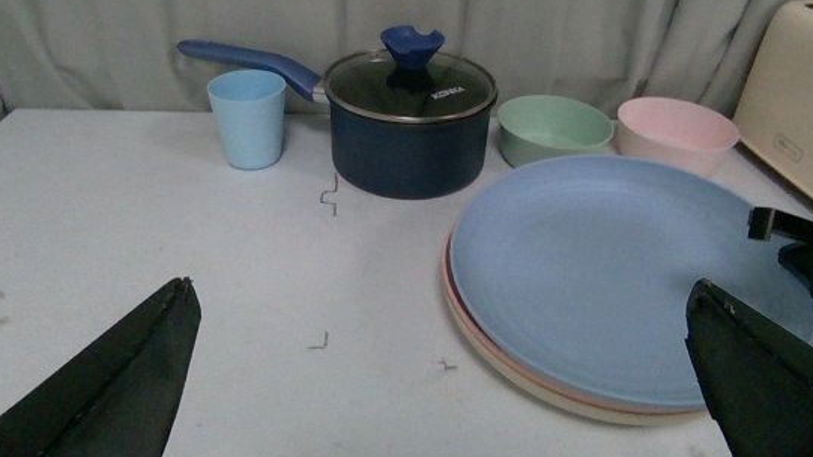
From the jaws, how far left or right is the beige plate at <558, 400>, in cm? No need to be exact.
Around 10 centimetres to the right.
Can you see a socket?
no
